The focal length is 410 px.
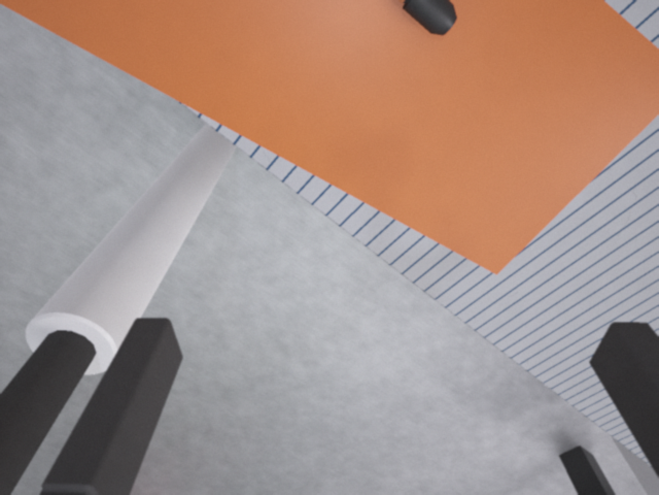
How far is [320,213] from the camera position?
1.08m

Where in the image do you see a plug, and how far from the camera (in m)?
(431,14), 0.257 m

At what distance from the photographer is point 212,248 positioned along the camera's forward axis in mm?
1142

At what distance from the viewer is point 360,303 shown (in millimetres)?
1254

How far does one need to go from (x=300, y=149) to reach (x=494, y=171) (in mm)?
161

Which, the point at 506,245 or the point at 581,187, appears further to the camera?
the point at 506,245

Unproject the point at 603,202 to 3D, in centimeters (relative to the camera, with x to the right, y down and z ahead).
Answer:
(23.8, -3.9, 35.2)

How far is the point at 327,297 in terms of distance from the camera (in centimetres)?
124.0

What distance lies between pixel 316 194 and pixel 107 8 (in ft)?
0.64

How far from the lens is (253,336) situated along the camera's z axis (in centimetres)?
132.9

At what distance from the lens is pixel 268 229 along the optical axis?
1110mm

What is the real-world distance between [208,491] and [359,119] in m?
2.05

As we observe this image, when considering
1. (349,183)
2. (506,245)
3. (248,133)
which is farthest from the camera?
(506,245)

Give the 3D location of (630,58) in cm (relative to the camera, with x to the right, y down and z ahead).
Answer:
(21.5, -13.5, 29.0)

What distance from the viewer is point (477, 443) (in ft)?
5.45

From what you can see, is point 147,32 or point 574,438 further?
point 574,438

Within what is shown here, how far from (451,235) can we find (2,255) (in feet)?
4.27

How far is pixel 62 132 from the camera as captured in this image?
964 mm
